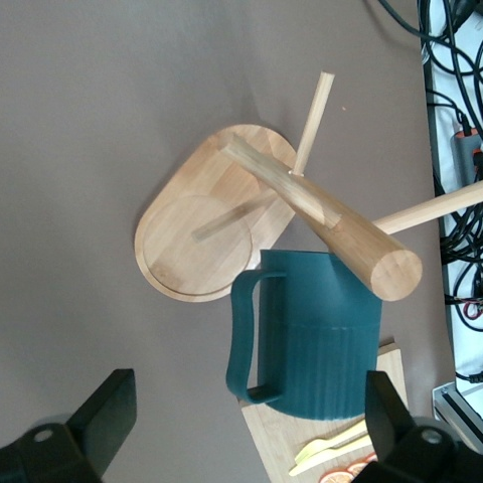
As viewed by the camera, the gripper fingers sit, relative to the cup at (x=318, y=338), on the left.
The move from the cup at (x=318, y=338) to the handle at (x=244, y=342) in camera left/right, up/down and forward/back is 4.1 centimetres left, 0.3 centimetres down and 0.3 centimetres forward.
